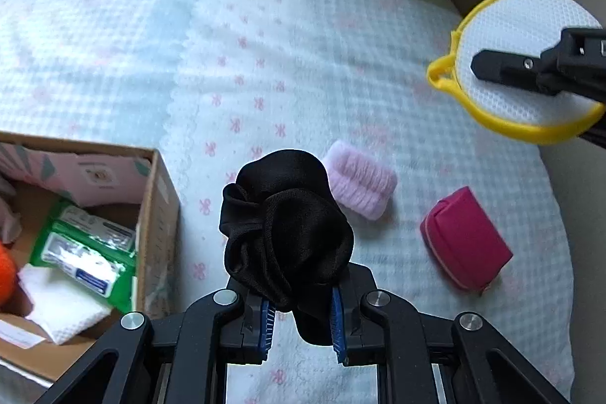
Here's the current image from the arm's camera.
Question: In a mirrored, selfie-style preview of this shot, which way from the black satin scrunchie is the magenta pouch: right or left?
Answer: left

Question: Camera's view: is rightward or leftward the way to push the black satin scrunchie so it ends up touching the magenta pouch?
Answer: rightward

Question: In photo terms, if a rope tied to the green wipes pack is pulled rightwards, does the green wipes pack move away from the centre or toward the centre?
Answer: toward the centre

